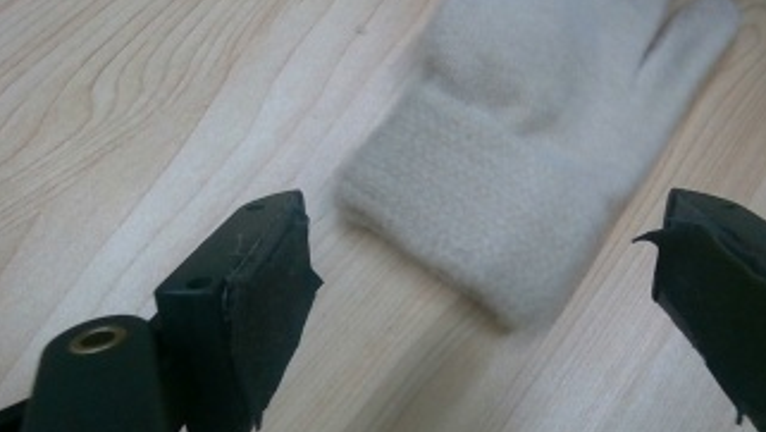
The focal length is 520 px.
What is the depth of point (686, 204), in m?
0.10
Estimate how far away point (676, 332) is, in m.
0.17
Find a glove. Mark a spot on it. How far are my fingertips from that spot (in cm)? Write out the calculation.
Where the fingertips would meet: at (471, 211), depth: about 10.8 cm
Glove: at (540, 149), depth: about 18.5 cm
Ahead = object depth - fingertip depth = 18.5 - 10.8 = 7.7 cm
Right of the fingertips: about 2.8 cm
Down from the fingertips: about -2.6 cm
Distance = sqrt(ahead^2 + right^2 + down^2) = sqrt(7.7^2 + 2.8^2 + (-2.6)^2) = 8.6 cm
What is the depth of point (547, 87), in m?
0.19
